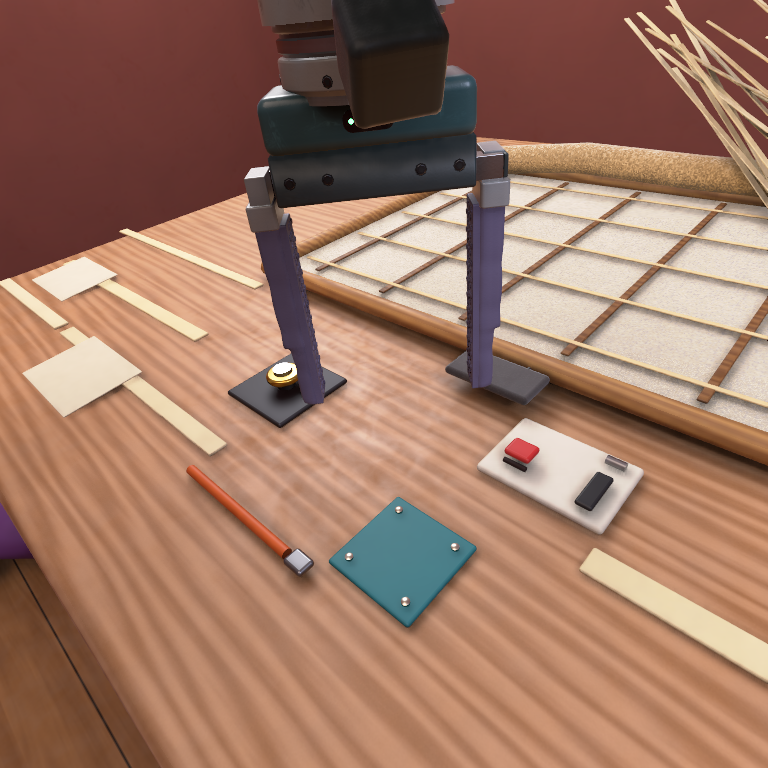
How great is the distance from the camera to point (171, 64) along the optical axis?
2.233 metres

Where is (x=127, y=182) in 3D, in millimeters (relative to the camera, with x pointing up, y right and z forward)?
(877, -1116, 2270)

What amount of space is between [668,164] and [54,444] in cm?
121.5

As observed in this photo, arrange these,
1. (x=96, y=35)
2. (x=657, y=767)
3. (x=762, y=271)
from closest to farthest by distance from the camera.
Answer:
(x=657, y=767), (x=762, y=271), (x=96, y=35)

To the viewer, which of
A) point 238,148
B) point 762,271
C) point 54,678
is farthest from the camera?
point 238,148

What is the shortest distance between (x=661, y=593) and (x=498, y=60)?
7.739ft

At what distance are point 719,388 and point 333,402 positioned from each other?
45.7 cm

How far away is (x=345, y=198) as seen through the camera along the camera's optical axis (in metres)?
0.210

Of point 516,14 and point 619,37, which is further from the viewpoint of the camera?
point 516,14

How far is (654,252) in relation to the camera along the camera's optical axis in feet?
2.949

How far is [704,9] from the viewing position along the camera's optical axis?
1.671 meters

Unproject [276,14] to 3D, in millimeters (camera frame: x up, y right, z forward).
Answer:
(121, -35, 171)

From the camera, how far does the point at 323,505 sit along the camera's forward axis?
21.58 inches

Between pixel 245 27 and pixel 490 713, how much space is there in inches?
112.43

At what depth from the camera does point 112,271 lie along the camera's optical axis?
3.714 feet

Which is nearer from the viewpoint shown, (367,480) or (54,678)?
(367,480)

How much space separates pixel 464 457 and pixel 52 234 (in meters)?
2.230

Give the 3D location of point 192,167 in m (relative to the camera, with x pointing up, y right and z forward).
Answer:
(1.018, -0.900, 2.452)

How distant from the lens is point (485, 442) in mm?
598

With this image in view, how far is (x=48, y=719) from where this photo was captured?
3.592 ft

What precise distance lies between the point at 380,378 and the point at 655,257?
1.755ft

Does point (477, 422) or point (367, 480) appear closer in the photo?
point (367, 480)

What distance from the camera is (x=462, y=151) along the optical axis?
20.1 centimetres
